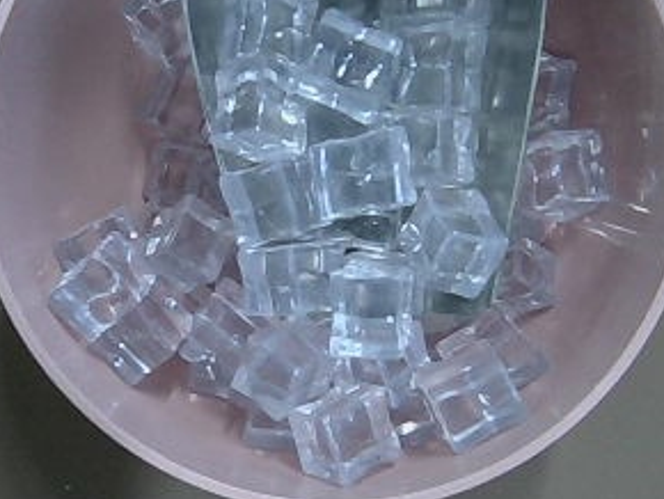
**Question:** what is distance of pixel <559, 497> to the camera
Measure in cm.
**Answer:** approx. 38.3 cm

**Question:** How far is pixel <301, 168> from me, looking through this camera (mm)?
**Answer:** approx. 302 mm

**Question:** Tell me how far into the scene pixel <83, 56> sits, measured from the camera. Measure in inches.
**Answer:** approx. 13.2 in

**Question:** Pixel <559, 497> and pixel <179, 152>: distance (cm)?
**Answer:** approx. 18.3 cm

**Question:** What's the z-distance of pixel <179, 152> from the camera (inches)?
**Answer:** approx. 14.1 in

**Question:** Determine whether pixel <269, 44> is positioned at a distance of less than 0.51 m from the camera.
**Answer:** yes

